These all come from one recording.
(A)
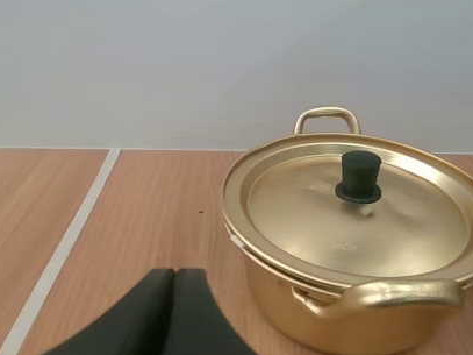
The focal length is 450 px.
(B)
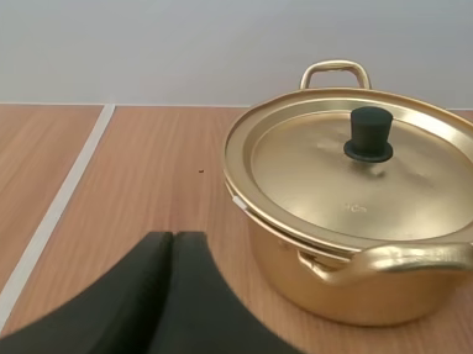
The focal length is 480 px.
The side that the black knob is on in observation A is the right.
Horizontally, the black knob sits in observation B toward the right.
